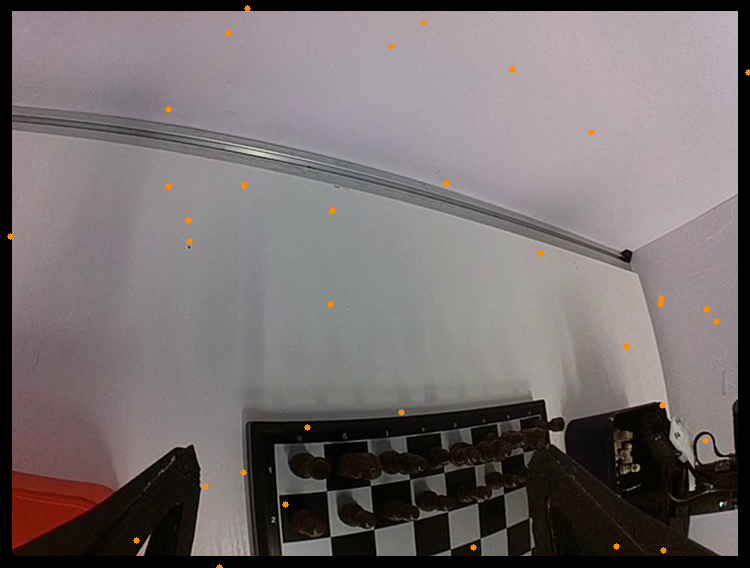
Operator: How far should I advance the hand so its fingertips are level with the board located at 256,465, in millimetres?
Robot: 78 mm
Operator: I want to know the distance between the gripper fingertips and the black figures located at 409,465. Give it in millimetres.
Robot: 141 mm
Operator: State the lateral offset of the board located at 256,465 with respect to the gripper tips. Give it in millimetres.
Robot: left by 66 mm
